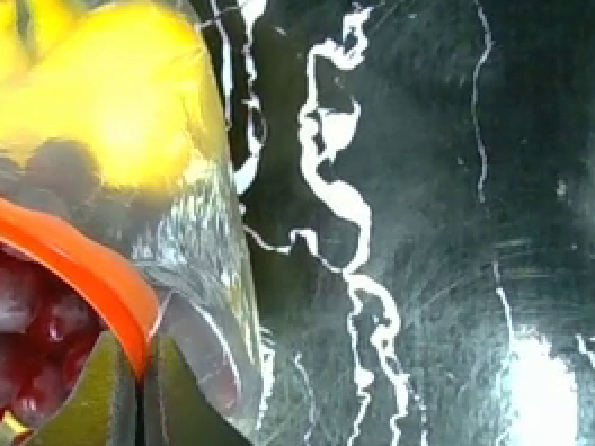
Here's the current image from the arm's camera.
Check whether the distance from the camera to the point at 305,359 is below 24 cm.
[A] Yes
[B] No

[B]

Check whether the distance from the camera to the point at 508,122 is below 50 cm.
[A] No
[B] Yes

[B]

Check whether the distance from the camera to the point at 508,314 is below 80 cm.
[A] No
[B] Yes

[B]

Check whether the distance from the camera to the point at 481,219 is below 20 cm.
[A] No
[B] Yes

[A]

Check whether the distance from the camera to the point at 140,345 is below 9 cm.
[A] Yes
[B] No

[B]

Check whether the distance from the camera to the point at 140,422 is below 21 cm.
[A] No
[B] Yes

[B]

